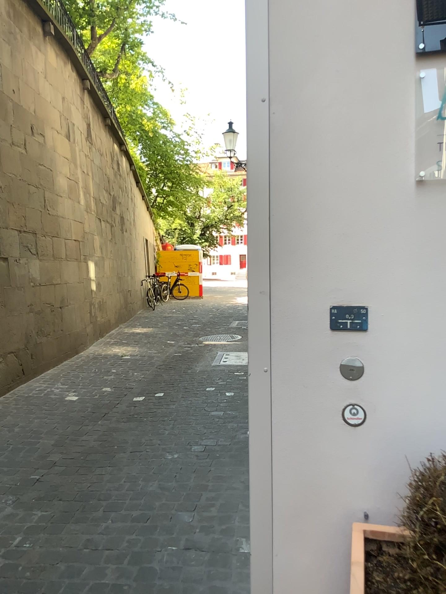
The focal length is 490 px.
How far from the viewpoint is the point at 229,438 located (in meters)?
3.48

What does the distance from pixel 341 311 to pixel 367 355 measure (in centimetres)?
15

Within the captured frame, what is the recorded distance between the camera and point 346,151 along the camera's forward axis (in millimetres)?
1457

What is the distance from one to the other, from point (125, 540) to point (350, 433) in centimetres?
137

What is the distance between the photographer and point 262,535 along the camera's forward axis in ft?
5.21

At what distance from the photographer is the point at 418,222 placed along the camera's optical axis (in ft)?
4.64

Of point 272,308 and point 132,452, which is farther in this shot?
point 132,452

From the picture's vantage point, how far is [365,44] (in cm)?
142

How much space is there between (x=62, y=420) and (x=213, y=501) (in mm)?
1916

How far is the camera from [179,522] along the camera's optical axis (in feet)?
7.93

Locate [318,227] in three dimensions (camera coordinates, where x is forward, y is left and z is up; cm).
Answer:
(149, -29, 21)

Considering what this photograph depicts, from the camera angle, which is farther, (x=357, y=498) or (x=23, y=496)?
(x=23, y=496)

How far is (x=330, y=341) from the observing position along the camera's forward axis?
1502 millimetres

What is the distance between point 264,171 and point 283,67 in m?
0.32

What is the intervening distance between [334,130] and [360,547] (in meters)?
1.16

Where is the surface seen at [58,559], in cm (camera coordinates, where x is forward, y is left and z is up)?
(220, 74, -118)

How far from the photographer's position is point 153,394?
4.69m

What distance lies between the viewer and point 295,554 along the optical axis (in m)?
1.56

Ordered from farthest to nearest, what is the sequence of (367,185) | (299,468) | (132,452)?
(132,452)
(299,468)
(367,185)

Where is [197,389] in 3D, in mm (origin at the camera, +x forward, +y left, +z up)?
(4816, 258, -924)

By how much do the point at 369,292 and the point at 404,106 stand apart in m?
0.54

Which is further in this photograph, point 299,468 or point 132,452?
point 132,452

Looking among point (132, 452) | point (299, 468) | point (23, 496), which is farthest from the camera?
point (132, 452)
